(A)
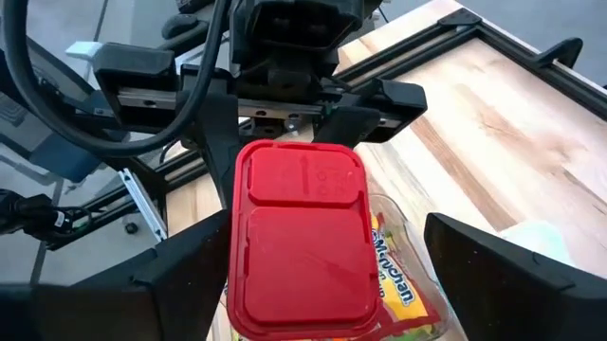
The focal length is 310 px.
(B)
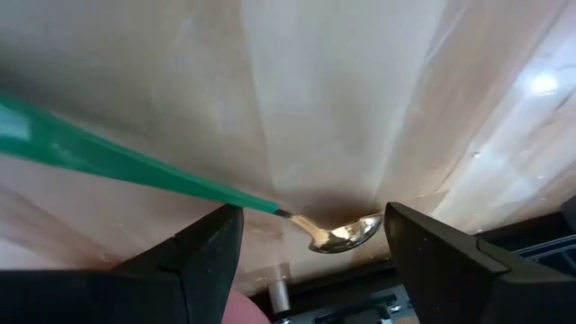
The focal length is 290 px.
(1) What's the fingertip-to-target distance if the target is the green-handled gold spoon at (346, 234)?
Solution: About 39 millimetres.
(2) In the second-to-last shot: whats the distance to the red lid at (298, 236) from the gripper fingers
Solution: About 17 millimetres from the red lid at (298, 236).
